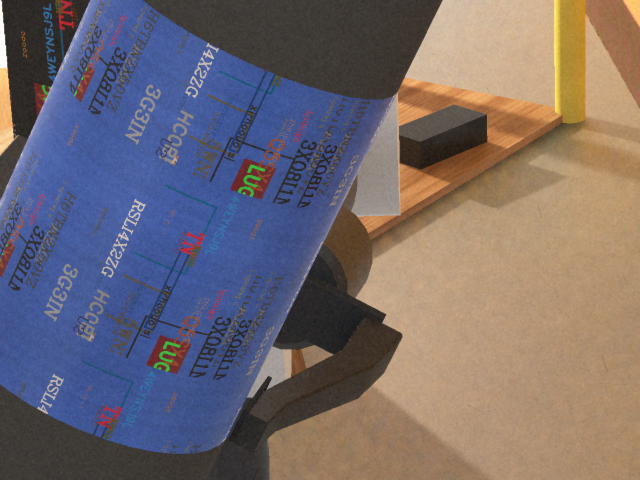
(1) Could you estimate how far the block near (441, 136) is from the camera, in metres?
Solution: 1.63 metres
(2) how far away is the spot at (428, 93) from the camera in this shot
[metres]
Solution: 1.74 metres
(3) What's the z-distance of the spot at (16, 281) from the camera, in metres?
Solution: 0.74 metres
